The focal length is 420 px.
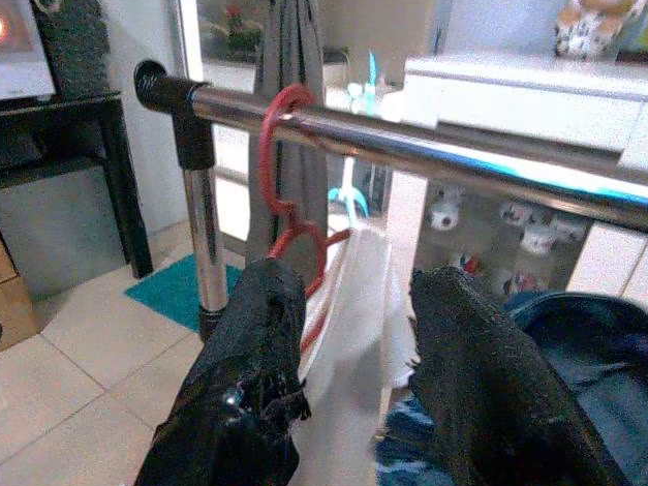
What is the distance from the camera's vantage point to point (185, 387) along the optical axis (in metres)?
0.068

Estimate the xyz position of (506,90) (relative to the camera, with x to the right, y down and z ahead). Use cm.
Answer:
(26.9, -22.4, 61.1)

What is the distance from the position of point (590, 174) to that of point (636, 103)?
0.499 m

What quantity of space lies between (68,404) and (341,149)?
3.588ft

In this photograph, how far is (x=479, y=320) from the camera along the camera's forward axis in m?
0.072

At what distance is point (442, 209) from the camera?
849 mm

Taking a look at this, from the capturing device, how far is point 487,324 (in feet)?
0.232

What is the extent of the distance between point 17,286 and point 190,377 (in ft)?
4.335

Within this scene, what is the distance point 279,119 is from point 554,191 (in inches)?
6.08

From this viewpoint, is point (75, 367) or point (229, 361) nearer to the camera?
point (229, 361)

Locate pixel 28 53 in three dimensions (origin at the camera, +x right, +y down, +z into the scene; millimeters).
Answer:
(-692, -444, 980)

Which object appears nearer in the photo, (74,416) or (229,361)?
(229,361)

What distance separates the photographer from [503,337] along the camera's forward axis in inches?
2.68

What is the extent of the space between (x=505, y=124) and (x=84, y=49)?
3.420 feet

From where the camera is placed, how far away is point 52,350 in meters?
1.161

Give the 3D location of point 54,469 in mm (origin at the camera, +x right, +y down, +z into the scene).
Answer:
(-567, 476, 886)

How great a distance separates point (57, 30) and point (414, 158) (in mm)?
1152

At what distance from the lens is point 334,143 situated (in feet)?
0.773

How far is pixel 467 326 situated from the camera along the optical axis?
2.87 inches

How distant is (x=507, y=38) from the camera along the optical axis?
97.9 centimetres
